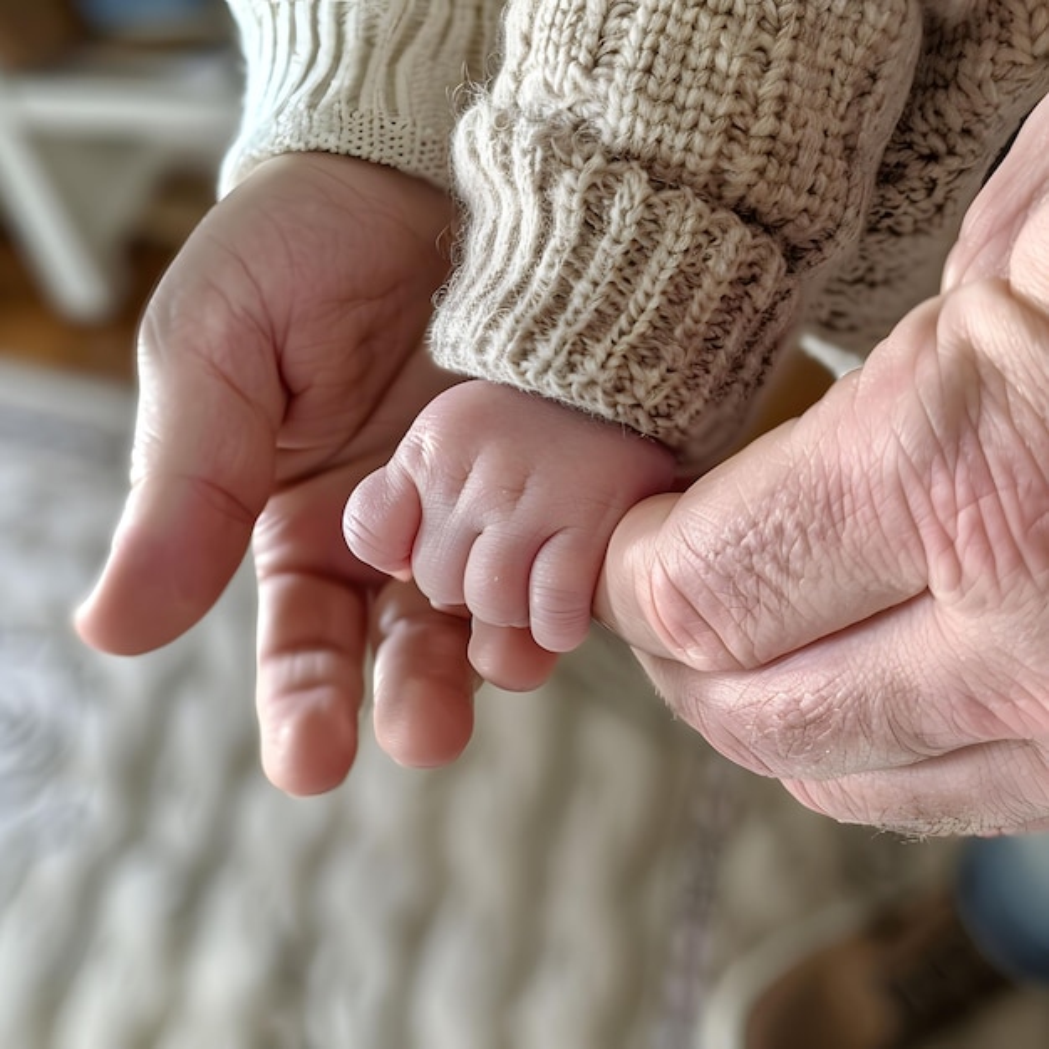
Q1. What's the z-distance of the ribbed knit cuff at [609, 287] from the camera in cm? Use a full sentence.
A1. Relative to the camera, the ribbed knit cuff at [609, 287] sits at a depth of 32.5 centimeters.

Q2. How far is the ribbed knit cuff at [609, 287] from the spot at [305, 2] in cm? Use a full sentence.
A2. The estimated distance from the spot at [305, 2] to the ribbed knit cuff at [609, 287] is 11.1 centimeters.

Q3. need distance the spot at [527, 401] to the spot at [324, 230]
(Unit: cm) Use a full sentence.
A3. The segment joining the spot at [527, 401] and the spot at [324, 230] has a length of 7.7 centimeters.

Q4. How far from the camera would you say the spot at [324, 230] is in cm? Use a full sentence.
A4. In this image, the depth of the spot at [324, 230] is roughly 38.3 centimeters.

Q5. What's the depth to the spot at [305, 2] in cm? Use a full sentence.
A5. The distance from the camera to the spot at [305, 2] is 38.0 centimeters.

